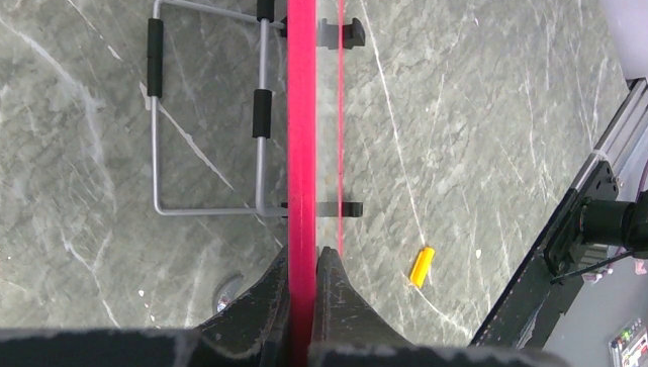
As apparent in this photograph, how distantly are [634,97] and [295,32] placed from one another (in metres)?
0.804

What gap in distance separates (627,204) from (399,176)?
0.350 metres

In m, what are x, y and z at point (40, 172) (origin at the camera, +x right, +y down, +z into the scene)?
(-0.180, -0.007, 0.278)

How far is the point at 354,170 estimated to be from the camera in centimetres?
40.9

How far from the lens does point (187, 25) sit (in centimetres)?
32.6

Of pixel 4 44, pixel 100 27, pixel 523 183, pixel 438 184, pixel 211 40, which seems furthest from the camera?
pixel 523 183

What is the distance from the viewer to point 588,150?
634 millimetres

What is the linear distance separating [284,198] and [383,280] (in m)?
0.138

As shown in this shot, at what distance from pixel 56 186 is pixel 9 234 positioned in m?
0.039

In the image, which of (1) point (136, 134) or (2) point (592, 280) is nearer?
(1) point (136, 134)

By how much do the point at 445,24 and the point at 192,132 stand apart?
296 millimetres

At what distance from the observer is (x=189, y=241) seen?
0.328 metres

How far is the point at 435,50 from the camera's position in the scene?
460 mm

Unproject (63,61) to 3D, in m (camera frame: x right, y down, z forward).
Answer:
(-0.167, -0.078, 0.284)

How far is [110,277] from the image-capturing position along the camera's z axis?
0.299m

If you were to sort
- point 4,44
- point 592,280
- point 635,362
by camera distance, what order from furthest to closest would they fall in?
point 635,362, point 592,280, point 4,44

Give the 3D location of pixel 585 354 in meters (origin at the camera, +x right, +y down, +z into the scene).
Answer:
(0.400, 0.261, 0.643)

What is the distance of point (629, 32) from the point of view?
67.7 cm

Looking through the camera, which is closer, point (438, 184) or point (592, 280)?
point (438, 184)

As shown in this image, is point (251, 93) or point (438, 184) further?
point (438, 184)

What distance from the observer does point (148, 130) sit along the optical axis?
1.023ft

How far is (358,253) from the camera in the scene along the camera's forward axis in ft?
1.354

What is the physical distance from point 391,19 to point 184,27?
0.661 feet
